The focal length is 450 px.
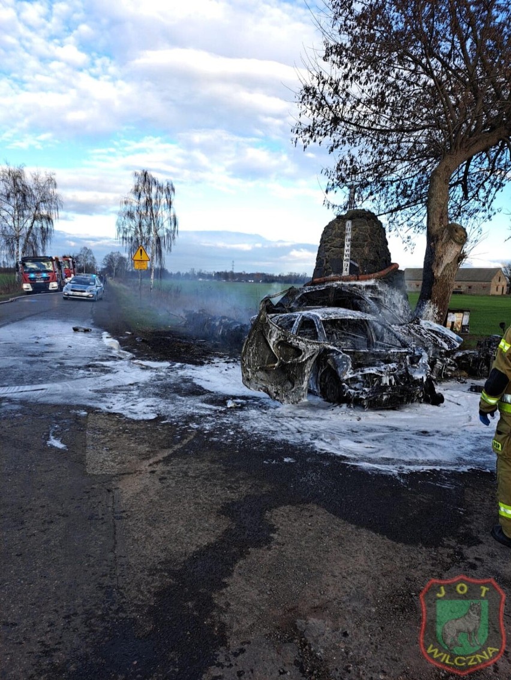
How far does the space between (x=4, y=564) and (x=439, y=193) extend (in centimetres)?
1219

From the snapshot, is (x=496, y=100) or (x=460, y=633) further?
(x=496, y=100)

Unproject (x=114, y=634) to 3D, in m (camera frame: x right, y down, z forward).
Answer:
(-0.72, 1.50, 2.29)

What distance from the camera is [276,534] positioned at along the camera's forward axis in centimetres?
326

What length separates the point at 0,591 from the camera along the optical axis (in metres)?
2.56

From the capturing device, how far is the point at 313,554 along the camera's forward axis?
119 inches

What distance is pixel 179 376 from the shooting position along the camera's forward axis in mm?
8414

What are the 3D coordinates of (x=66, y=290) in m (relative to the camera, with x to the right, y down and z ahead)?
(-10.97, -2.89, 25.95)

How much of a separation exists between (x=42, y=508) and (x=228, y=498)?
1.46m

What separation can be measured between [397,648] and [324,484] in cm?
186

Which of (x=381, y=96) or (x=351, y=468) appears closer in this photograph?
(x=351, y=468)

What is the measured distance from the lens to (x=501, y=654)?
7.36ft

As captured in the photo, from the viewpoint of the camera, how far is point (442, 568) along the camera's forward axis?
9.52 ft

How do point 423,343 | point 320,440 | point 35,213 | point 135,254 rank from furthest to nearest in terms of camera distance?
point 35,213, point 135,254, point 423,343, point 320,440

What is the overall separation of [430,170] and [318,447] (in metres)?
12.6

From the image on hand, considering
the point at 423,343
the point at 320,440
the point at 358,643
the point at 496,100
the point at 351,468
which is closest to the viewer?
the point at 358,643

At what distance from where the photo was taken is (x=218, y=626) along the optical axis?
235cm

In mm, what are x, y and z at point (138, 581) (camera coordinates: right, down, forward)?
(-704, 1460, 2703)

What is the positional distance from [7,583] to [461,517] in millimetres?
3266

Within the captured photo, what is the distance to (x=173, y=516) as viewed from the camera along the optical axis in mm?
3477

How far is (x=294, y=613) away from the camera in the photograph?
246cm

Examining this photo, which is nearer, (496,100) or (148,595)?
(148,595)

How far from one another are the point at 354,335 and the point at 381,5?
8960 mm
